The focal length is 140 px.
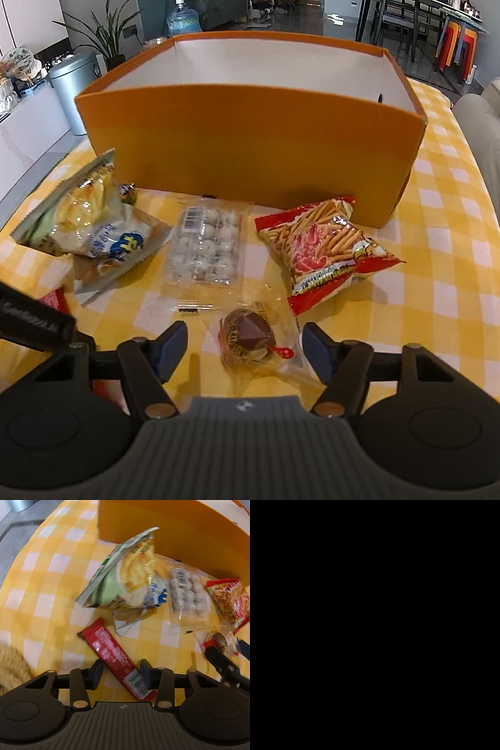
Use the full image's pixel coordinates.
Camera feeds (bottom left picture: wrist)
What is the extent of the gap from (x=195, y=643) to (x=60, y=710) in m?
0.189

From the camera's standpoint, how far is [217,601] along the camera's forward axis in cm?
19.8

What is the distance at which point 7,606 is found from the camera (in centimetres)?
15.2

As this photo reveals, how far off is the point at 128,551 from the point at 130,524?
0.078 meters

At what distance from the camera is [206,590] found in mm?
207

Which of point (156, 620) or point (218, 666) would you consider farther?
point (156, 620)

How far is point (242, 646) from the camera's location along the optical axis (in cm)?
15.3

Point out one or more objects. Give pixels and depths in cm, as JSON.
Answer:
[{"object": "red bar", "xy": [111, 654], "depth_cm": 15.6}]

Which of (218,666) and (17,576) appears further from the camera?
(17,576)

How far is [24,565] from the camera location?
0.537ft

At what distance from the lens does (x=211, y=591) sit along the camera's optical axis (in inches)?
7.78

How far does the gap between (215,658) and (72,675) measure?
0.145 m

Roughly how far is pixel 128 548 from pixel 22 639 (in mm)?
163

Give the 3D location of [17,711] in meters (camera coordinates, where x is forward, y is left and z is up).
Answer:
(0.042, 0.049, -0.039)

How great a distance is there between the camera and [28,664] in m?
0.145

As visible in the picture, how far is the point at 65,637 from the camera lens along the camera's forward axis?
16.0 cm

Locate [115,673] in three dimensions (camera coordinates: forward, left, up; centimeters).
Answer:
(15.2, 1.1, -5.3)

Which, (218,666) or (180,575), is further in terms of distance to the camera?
(180,575)
